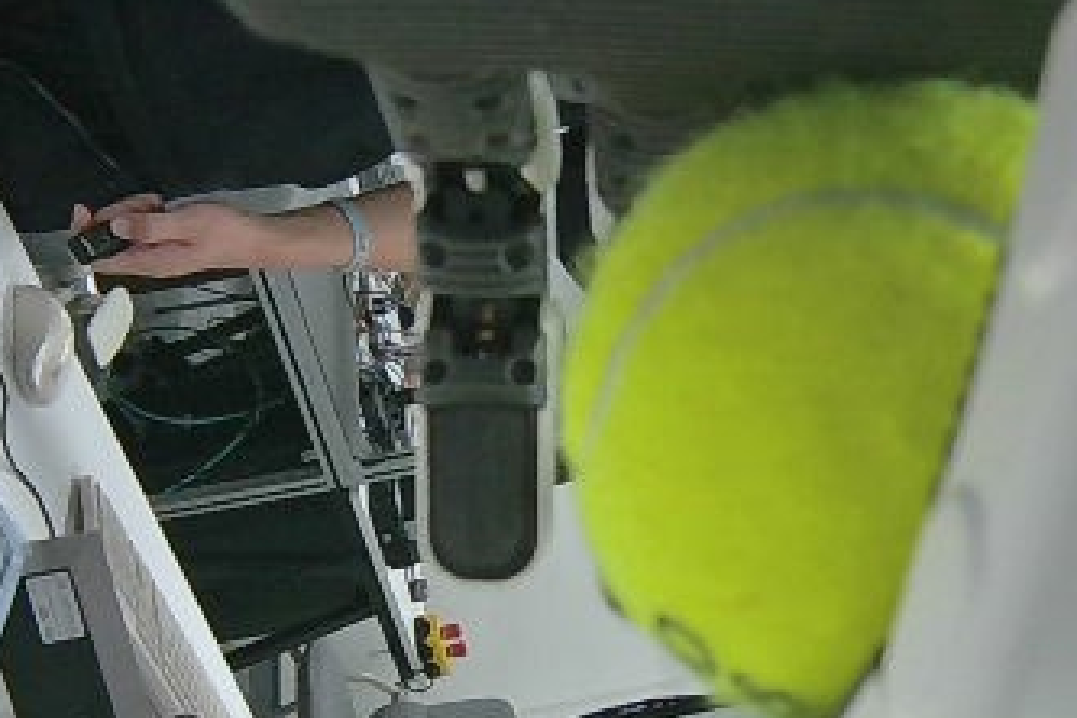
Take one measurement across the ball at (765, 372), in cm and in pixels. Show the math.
Actual size ≈ 5.8 cm
Endpoints: (676, 657), (855, 89)
Size in the image = √((855 − 676)² + (657 − 89)²) = 596 px
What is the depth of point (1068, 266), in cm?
8.9
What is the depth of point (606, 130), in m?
0.139
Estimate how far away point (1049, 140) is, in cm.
9.0
